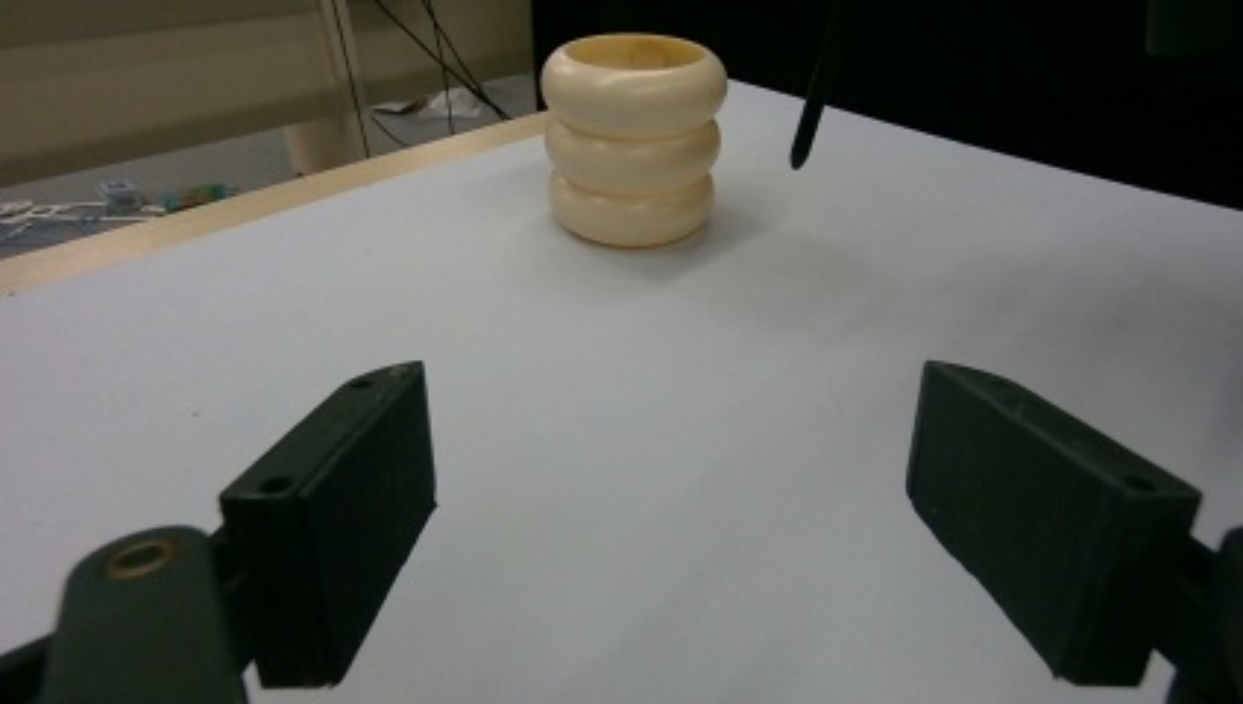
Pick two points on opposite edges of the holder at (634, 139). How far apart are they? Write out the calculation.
True size ≈ 9.6 cm
Opposite edges: (546, 140), (719, 140)
Size in pixels = 719 − 546 = 173 px
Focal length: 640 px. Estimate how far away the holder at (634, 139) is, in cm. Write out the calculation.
Depth = focal length × true size ÷ size in pixels = 640 × 9.6 ÷ 173 = 35.5 cm
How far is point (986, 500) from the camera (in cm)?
8.5
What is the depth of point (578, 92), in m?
0.32
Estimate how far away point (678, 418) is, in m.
0.27
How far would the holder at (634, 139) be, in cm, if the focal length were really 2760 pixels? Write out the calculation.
Depth = focal length × true size ÷ size in pixels = 2760 × 9.6 ÷ 173 = 153.2 cm
